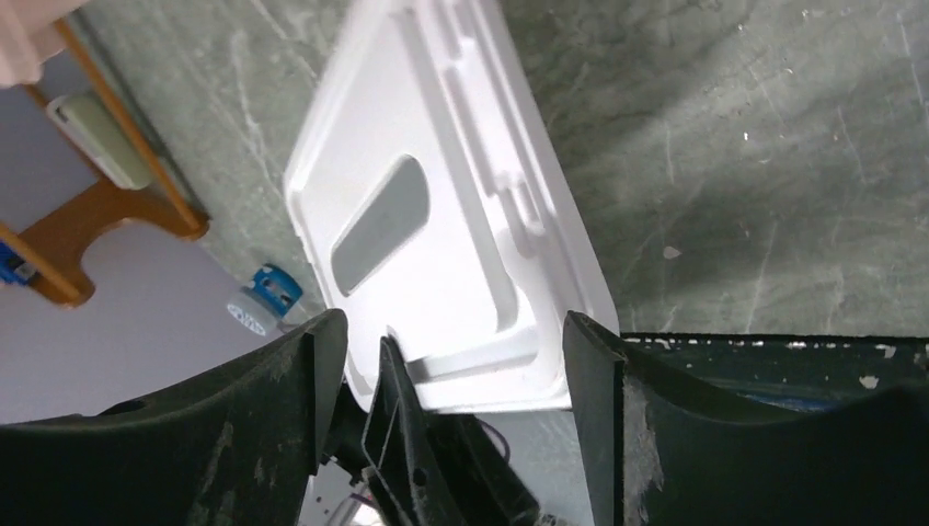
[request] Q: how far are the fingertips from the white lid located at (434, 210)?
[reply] 2.9 in
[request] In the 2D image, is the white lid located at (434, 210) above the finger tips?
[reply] yes
